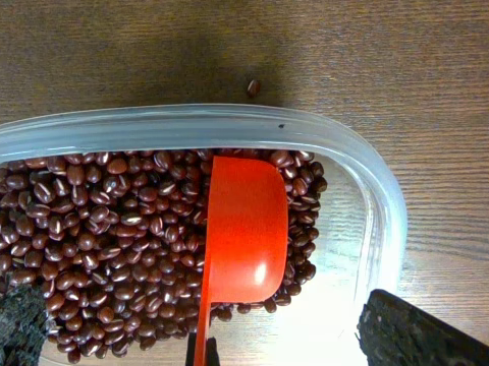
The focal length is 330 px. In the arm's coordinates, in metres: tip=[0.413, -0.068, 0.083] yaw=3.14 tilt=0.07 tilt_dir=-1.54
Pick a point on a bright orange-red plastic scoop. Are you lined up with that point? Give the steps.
Bright orange-red plastic scoop: pixel (248, 203)
Spot straight below the gripper: (208, 265)
Error right in the picture ≈ 0.013 m
Error up in the picture ≈ 0.018 m
Picture right, in the arm's axes = (cos(yaw), sin(yaw)) = (cos(3.14), sin(3.14)) = (-1.000, 0.002)
Picture up, in the arm's axes = (-sin(yaw), cos(yaw)) = (-0.002, -1.000)
Move = error right × picture right + error up × picture up = 0.013 × (-1.000, 0.002) + 0.018 × (-0.002, -1.000) = (-0.013, -0.018) m
Target = tip + move = (0.413, -0.068) + (-0.013, -0.018) = (0.400, -0.086) m
Length of the move = √((-0.013)² + (-0.018)²) = 0.022 m
Lined up (within 0.02 m)? 0.022 ≥ 0.02, so no
